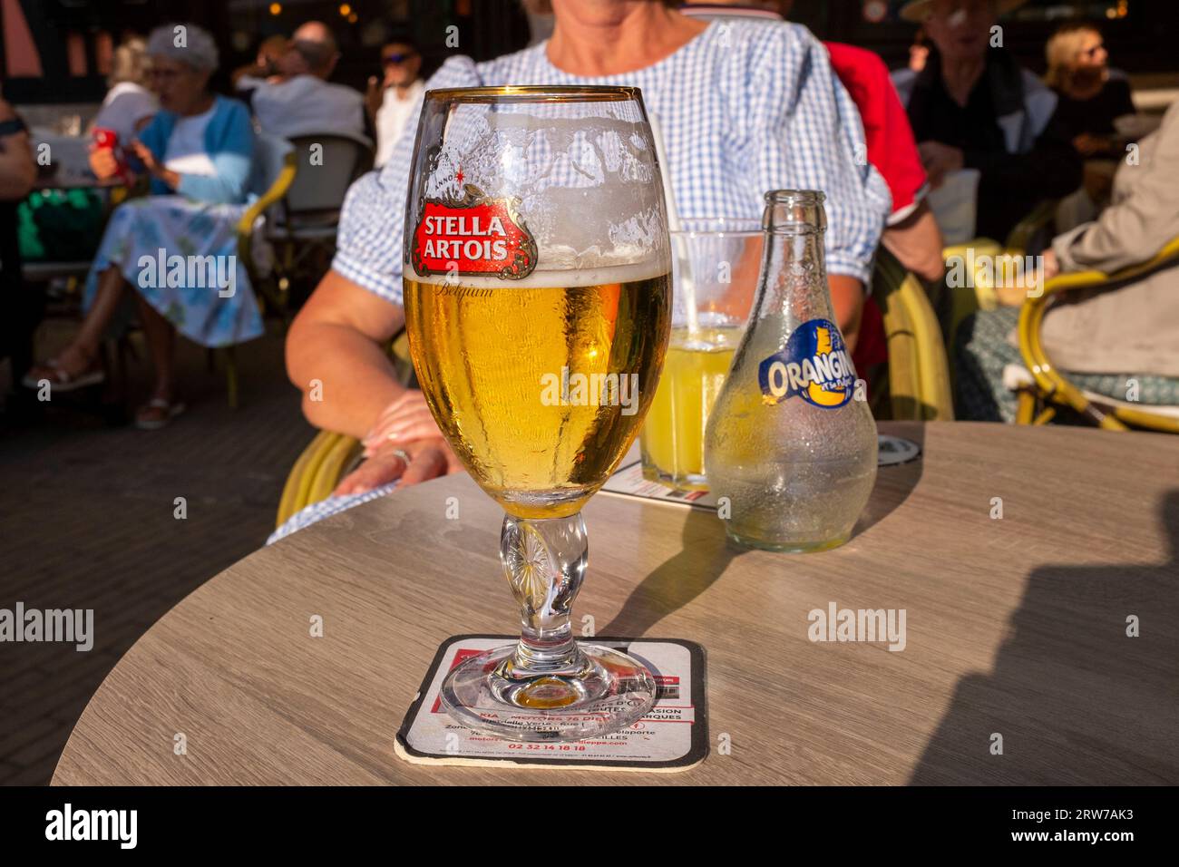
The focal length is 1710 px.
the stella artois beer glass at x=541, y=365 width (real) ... 80 millimetres
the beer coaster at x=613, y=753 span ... 100 millimetres
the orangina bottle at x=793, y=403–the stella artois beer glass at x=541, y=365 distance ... 168 millimetres
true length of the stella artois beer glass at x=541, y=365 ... 212 millimetres
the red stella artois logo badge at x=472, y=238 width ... 39 millimetres
